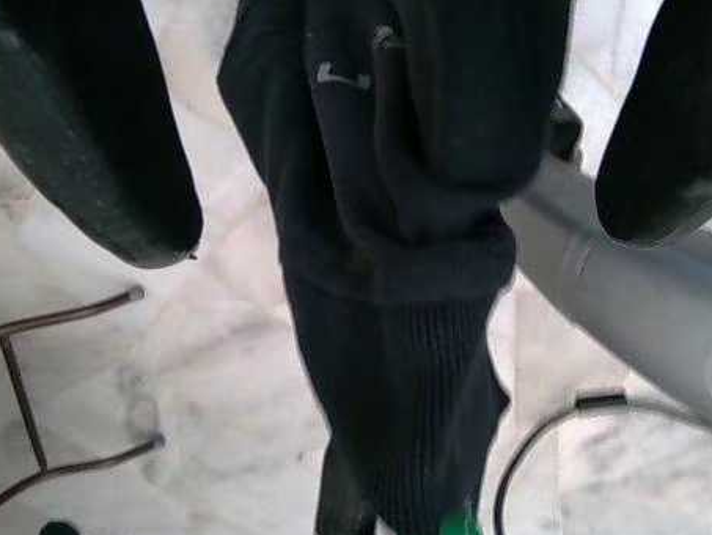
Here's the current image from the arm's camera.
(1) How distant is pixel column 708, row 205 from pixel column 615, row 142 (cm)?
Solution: 1.7 cm
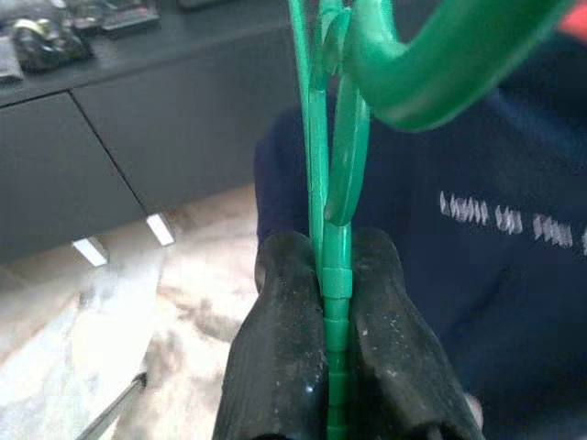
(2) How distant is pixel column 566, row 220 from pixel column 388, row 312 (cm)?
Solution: 13.6 cm
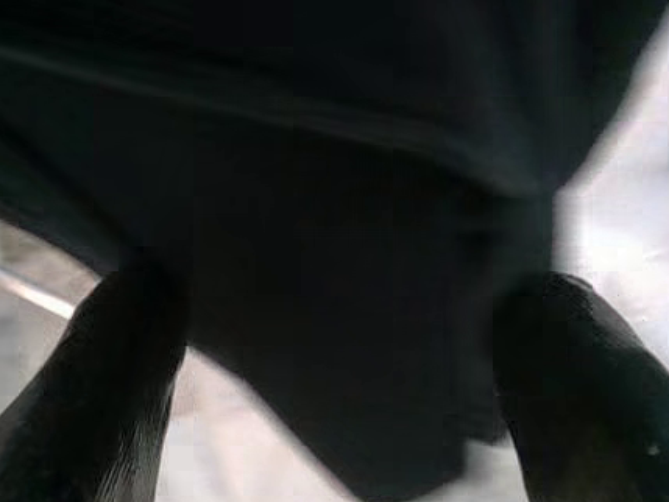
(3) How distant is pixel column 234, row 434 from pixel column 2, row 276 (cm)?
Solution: 37.3 cm
